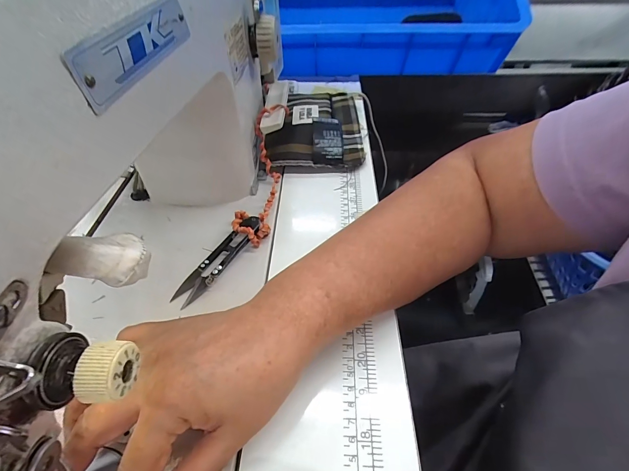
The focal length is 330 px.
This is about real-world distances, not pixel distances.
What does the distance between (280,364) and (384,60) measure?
603 mm

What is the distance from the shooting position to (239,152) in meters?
0.332

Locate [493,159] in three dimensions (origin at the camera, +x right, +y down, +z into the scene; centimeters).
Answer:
(14.4, -6.1, 26.6)

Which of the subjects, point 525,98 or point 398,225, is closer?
point 398,225

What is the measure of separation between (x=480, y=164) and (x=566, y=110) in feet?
0.220

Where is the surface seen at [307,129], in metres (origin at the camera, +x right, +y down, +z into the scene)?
(-0.009, -0.135, 0.421)

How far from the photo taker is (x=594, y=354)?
0.622 ft

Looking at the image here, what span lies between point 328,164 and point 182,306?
22.2 cm

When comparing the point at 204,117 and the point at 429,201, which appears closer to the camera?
the point at 429,201

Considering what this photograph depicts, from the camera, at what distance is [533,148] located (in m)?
0.239

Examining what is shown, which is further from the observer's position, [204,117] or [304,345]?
[204,117]

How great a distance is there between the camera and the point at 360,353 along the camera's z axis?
24.1 cm

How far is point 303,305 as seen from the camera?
7.95 inches

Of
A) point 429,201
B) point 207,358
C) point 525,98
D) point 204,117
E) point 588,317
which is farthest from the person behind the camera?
point 525,98

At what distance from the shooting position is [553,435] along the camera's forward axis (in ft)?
0.633

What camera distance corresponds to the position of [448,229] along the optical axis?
0.249 meters

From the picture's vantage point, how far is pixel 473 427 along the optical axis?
0.358m

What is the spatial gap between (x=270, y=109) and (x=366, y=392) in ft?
0.940

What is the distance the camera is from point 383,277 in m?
0.227

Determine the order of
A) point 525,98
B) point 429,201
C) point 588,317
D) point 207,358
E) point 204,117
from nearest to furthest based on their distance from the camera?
point 207,358 → point 588,317 → point 429,201 → point 204,117 → point 525,98

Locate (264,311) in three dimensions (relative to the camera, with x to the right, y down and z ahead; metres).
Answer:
(-0.031, 0.047, 0.203)

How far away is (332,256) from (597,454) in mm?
181

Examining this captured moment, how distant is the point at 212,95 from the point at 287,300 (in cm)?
18.1
